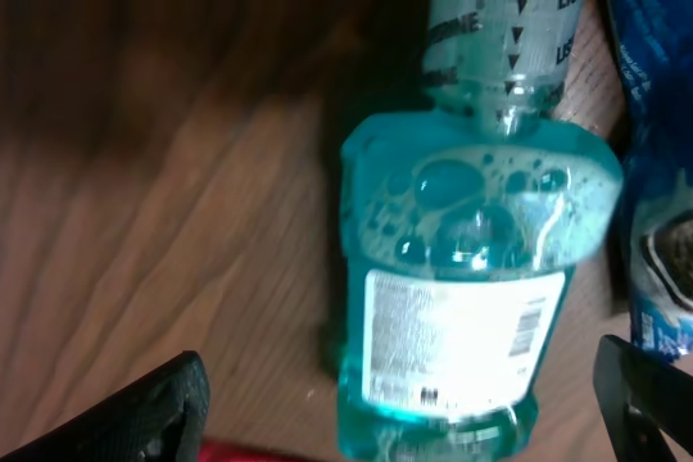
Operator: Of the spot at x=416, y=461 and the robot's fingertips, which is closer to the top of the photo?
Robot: The robot's fingertips
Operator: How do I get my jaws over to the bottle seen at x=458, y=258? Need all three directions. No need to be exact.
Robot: Right 18 millimeters / up 20 millimeters / forward 23 millimeters
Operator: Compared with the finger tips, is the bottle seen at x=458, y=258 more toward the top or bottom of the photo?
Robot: Top
